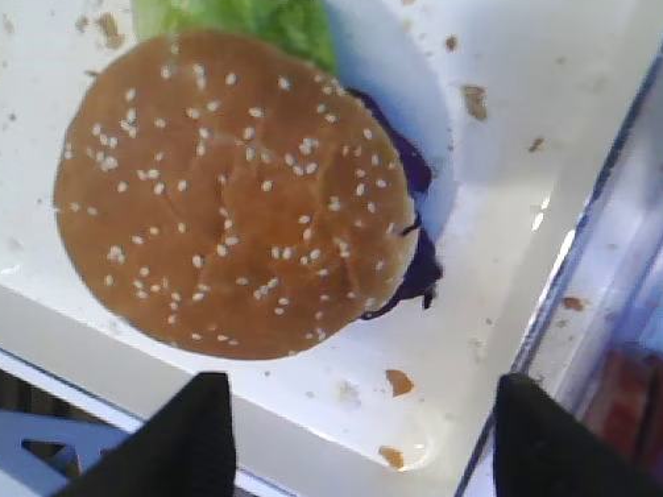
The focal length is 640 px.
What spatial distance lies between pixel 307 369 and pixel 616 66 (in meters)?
0.149

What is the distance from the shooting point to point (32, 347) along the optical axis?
10.66 inches

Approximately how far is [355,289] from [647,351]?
0.096m

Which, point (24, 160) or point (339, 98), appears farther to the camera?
point (24, 160)

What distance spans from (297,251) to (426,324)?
73mm

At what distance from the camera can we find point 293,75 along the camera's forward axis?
158mm

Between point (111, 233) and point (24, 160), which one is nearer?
point (111, 233)

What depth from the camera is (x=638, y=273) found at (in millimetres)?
190

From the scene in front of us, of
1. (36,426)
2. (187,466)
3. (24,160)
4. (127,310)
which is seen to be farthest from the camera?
(36,426)

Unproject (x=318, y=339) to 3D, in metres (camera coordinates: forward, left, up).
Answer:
(0.187, 0.004, -0.026)

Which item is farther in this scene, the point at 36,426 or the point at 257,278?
the point at 36,426

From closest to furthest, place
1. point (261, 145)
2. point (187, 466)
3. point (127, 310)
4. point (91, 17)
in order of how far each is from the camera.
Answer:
point (187, 466), point (261, 145), point (127, 310), point (91, 17)

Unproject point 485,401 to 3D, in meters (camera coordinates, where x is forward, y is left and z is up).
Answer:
(0.216, -0.052, -0.052)

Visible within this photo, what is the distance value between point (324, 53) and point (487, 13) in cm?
4.6

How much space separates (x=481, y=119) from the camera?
0.189 m

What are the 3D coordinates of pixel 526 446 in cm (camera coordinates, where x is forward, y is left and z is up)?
(9.6, -2.9, -3.0)

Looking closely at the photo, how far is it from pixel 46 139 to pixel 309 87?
13.9 centimetres

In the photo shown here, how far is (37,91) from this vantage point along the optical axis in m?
0.247

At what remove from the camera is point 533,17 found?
174mm

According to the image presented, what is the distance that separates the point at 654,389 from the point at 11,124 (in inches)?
9.51

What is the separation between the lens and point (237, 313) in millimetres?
173

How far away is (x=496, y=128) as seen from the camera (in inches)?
7.40

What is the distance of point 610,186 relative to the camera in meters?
0.184
